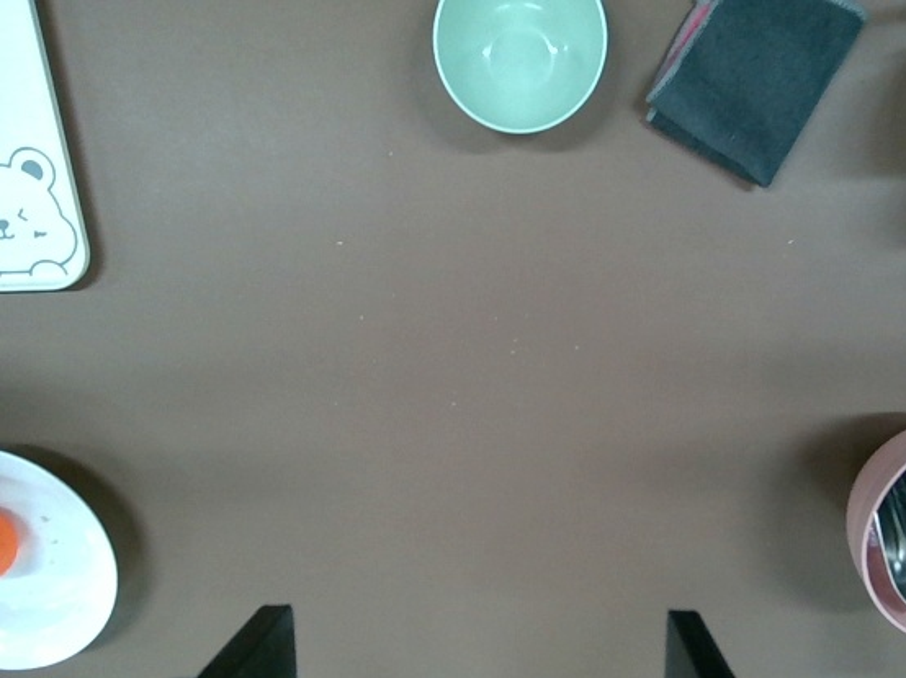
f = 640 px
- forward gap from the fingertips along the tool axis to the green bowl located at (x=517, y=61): 0.334 meters
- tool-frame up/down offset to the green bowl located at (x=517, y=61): 0.269 meters up
